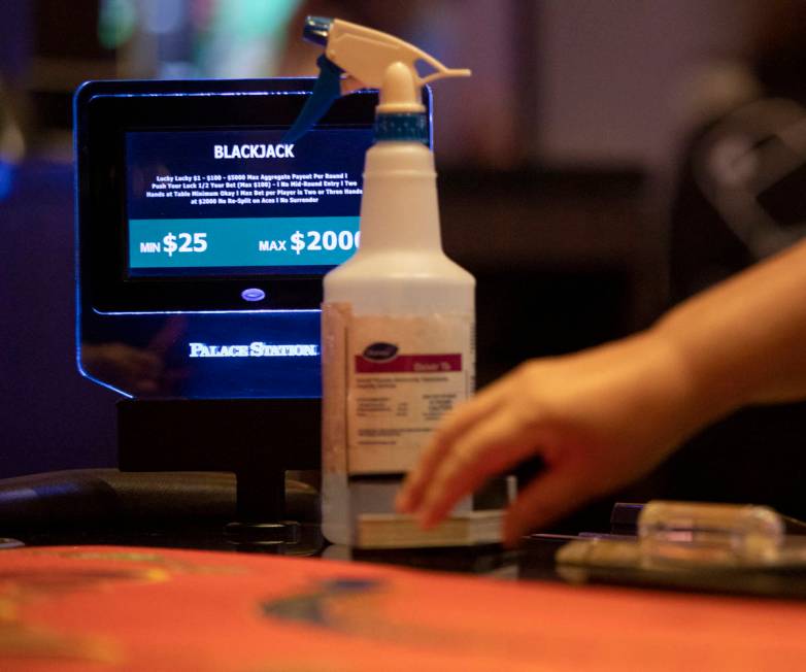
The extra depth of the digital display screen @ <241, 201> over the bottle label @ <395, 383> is 22 cm.
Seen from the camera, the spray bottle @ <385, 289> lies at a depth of 107 cm.
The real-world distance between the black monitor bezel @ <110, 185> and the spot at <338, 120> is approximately 15 cm.
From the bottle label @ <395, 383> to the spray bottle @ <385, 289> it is 5 cm.
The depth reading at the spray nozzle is 116 cm.
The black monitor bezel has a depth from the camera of 128 cm.
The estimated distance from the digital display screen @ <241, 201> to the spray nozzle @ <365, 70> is 16 cm.
